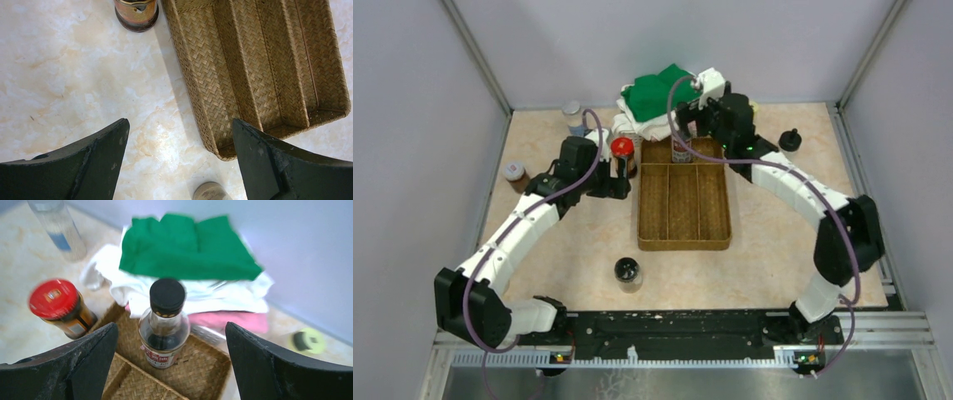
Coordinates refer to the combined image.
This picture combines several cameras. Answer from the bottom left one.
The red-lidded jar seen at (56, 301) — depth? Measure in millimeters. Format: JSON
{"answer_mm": 259}
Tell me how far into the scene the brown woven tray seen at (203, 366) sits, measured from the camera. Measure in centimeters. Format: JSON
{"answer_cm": 36.9}
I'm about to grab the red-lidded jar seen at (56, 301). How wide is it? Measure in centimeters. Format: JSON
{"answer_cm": 6.4}
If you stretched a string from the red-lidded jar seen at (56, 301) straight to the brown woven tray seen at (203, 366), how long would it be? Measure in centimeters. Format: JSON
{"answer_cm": 28.9}
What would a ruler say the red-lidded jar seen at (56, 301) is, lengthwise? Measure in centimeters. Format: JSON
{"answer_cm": 11.2}
